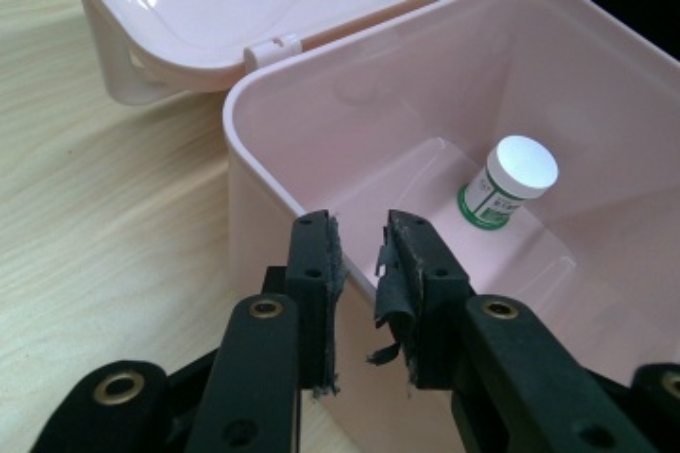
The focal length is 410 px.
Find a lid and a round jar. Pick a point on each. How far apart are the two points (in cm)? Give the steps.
Lid: at (184, 51), depth: about 15.1 cm
Round jar: at (518, 174), depth: about 24.2 cm
Offset in the image plane: about 17.0 cm
Depth offset = 24.2 - 15.1 = 9.1 cm
Distance = sqrt(offset in the image plane^2 + depth offset^2) = sqrt(17.0^2 + 9.1^2) = 19.3 cm
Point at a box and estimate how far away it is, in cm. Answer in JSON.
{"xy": [367, 123], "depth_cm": 22.5}
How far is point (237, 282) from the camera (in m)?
0.212
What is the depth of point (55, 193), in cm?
23.5
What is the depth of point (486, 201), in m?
0.267
